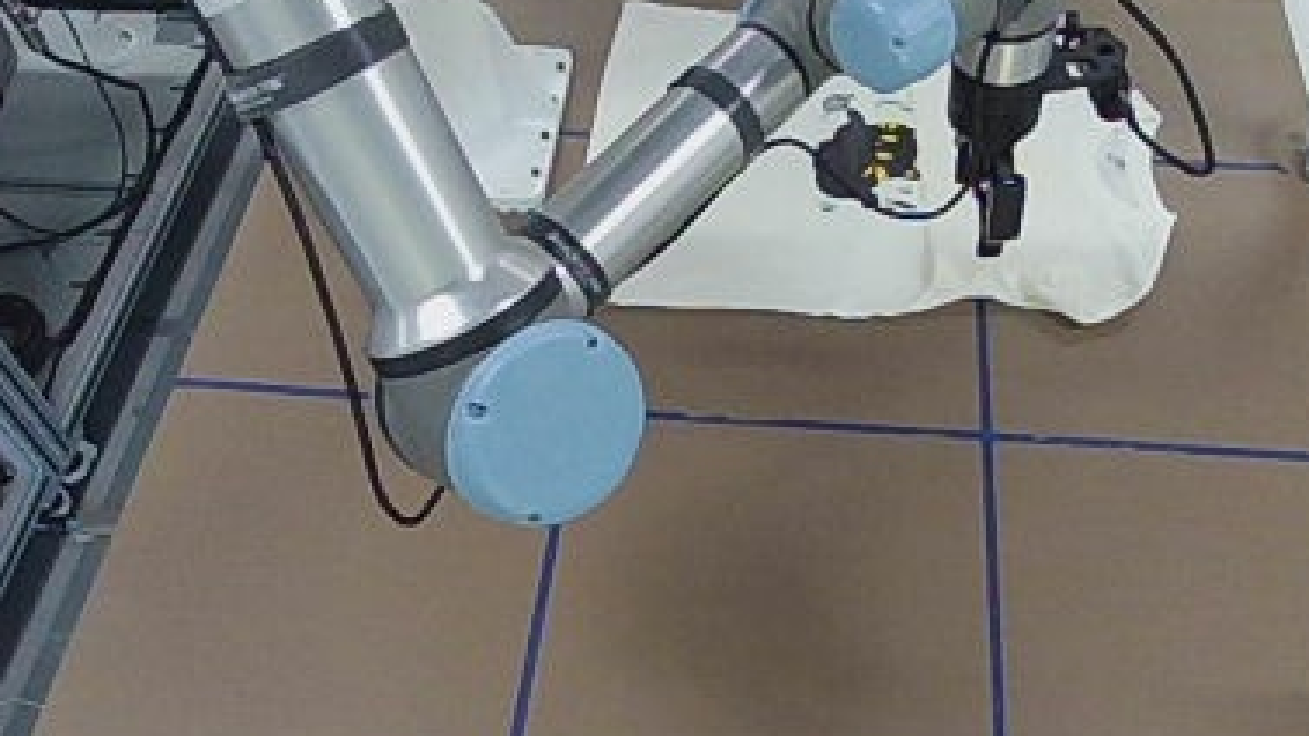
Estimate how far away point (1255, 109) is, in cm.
150.4
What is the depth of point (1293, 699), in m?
1.080
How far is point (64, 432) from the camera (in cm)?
213.2
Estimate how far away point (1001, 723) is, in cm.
106.3
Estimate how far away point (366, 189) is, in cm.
65.0
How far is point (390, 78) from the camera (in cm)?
64.0
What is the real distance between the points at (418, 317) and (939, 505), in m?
0.634
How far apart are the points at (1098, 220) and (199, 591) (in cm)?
98.0
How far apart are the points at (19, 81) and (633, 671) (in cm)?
224.6
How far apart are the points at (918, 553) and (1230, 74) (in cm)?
79.5
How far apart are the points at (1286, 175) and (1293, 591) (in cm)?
54.1
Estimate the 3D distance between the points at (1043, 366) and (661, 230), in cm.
52.9
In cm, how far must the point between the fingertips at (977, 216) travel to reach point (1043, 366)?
21.9
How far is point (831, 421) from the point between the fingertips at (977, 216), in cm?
24.3
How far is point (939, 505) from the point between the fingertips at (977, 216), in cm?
26.5
